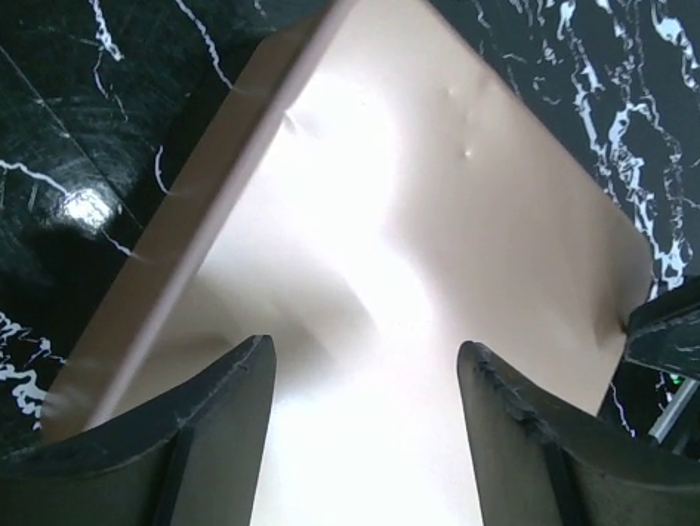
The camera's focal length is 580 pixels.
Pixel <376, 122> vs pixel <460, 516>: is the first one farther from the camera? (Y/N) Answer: N
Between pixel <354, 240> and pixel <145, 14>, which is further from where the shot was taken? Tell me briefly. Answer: The farther one is pixel <145, 14>.
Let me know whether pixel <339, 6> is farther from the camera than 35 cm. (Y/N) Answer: N
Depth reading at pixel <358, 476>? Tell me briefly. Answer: Looks like 17.9 cm.
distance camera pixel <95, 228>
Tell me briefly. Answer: About 19.6 cm from the camera.
